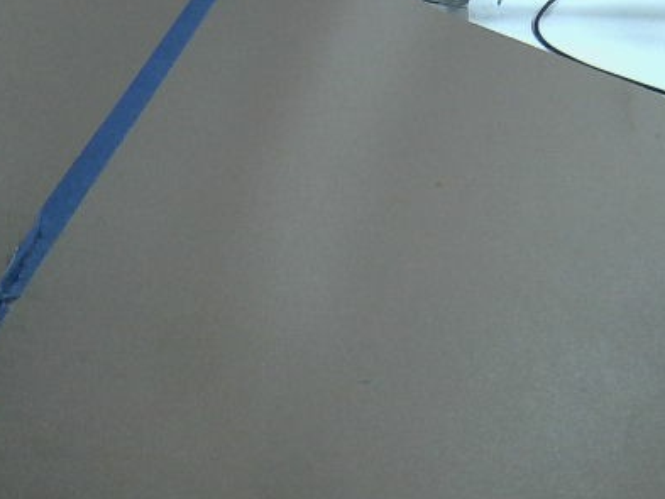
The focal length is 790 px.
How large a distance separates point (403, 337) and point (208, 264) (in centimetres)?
8.1

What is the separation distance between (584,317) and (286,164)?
0.477 ft

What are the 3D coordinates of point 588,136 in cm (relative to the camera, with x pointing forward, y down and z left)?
(40.7, -5.8, -13.1)

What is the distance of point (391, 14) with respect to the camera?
0.42 metres

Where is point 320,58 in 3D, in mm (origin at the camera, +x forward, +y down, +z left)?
(384, -91, 5)

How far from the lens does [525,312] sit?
1.091 feet

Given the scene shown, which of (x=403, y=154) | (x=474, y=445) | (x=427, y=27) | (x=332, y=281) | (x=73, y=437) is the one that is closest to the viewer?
(x=73, y=437)

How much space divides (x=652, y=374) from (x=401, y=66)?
0.619 ft

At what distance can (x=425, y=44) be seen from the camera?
16.19 inches

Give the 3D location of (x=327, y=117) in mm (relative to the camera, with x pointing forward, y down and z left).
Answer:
(365, -60, 2)

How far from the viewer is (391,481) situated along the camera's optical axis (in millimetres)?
274

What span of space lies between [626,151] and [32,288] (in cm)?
29.5

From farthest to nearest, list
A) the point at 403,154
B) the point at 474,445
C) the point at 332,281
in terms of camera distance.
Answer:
the point at 403,154
the point at 332,281
the point at 474,445

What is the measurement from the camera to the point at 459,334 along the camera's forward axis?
0.32 metres

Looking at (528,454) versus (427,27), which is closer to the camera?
(528,454)

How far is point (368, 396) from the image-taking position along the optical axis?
0.29m

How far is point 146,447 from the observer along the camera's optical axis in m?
0.26

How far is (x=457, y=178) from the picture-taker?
366 mm

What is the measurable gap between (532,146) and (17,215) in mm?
238

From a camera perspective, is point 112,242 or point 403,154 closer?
point 112,242

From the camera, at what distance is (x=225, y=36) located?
0.38 meters

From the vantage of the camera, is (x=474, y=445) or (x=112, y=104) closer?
(x=474, y=445)

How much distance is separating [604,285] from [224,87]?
192 millimetres
